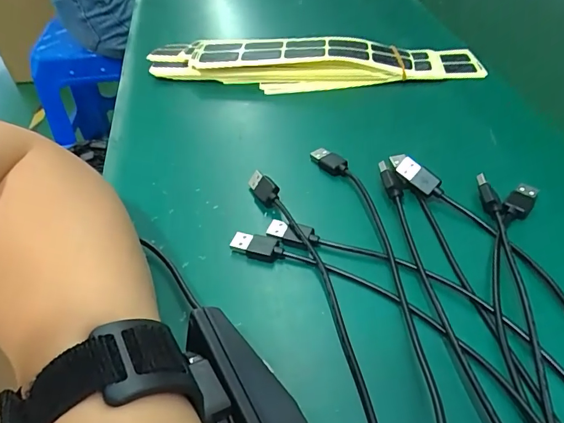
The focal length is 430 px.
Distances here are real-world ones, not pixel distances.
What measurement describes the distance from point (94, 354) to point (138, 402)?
0.02m

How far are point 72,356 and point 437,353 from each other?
6.61 inches

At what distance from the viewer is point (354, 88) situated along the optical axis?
0.40 meters

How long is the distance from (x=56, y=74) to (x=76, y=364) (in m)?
1.18

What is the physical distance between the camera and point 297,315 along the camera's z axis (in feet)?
0.77

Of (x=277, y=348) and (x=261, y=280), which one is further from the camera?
(x=261, y=280)

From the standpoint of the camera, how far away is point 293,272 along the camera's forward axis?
256 millimetres

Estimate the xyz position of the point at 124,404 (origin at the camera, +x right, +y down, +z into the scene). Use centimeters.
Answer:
(-4.8, 5.8, 13.1)

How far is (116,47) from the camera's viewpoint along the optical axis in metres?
1.00

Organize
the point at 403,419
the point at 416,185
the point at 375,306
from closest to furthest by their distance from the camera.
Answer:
the point at 403,419 < the point at 375,306 < the point at 416,185

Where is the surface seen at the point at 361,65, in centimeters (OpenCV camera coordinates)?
(7.1, -13.1, 39.0)

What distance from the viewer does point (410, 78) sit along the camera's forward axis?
1.294ft

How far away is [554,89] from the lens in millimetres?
444

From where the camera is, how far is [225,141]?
0.37m

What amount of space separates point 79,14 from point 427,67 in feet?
3.01

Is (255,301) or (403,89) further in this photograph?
(403,89)

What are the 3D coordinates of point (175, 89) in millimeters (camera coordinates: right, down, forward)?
(-102, -117, 416)

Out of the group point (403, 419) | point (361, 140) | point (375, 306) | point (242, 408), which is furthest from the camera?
point (361, 140)

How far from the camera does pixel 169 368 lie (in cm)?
14.5

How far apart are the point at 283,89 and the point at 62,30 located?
0.96m

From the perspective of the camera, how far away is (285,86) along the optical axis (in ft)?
1.30

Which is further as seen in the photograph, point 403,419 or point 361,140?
point 361,140

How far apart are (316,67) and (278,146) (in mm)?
91
